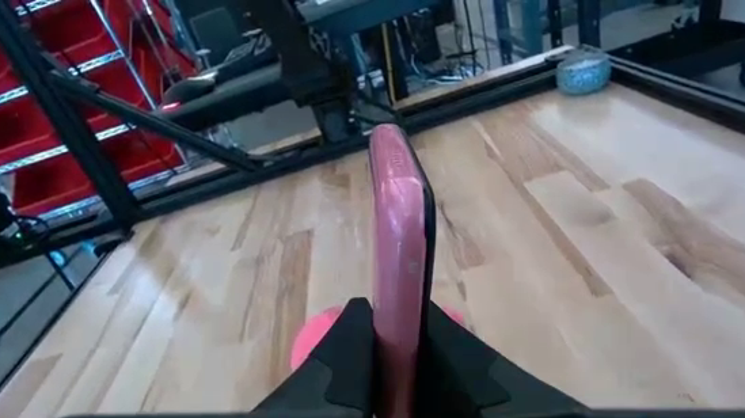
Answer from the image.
According to the wrist camera, the rigid pale-pink phone near (x=398, y=232) sits relative to the claw's center line at 3.3 cm up.
The rigid pale-pink phone near (x=398, y=232) is at a depth of 6.9 cm.
